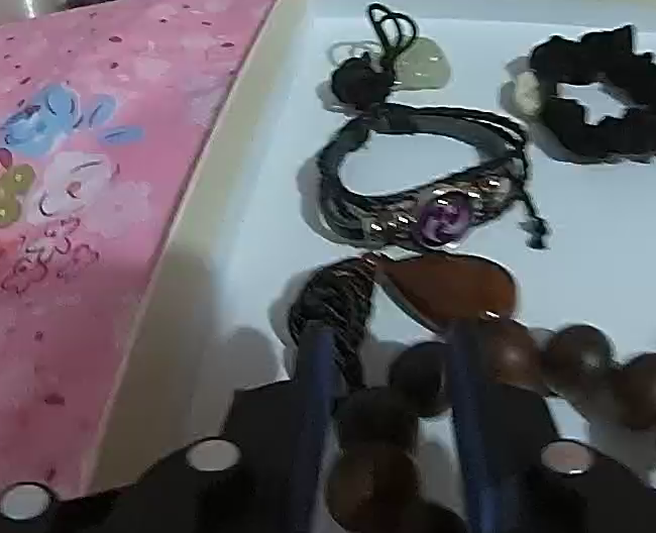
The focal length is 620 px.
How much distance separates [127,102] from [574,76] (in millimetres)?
179

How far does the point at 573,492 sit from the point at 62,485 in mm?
134

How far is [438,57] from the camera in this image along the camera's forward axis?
0.230 m

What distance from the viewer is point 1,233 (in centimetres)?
20.7

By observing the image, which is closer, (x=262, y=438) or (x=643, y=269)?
(x=262, y=438)

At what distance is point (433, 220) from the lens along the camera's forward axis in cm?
17.4

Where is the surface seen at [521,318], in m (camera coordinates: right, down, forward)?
(0.053, 0.015, 0.167)

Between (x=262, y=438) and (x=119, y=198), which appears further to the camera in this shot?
(x=119, y=198)

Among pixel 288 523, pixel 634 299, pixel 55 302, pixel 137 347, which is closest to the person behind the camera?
pixel 288 523

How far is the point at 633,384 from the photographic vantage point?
133 millimetres

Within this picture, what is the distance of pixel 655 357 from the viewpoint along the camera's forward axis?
0.445ft

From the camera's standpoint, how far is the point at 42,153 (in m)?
0.222

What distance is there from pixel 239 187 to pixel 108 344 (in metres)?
0.065

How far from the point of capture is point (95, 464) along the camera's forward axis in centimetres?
12.1

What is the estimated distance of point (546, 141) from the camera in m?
0.206

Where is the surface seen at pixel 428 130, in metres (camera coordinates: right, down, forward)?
(0.035, -0.047, 0.212)

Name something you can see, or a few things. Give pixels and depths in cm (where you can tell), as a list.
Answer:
- brown wooden bead bracelet [589,362]
- black scrunchie [600,100]
- white shallow tray [245,108]: 19.7 cm
- jade pendant [428,64]: 22.7 cm
- purple charm [445,220]: 17.5 cm
- brown teardrop pendant [447,291]: 16.5 cm
